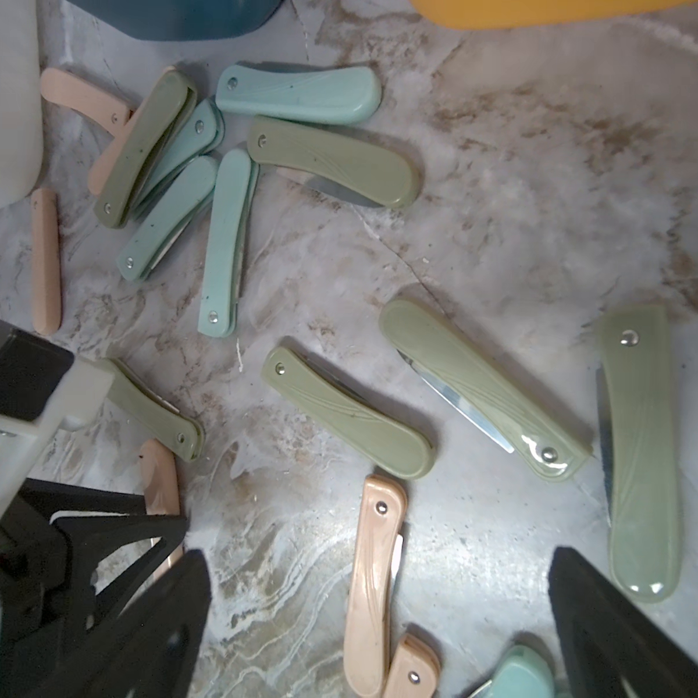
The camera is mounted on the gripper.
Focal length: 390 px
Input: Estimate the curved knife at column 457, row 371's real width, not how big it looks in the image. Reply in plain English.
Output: Approximately 25 mm.
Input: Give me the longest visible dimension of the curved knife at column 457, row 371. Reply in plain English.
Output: It's about 98 mm long.
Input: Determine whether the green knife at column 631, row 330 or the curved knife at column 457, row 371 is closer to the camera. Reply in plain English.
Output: The green knife is closer to the camera.
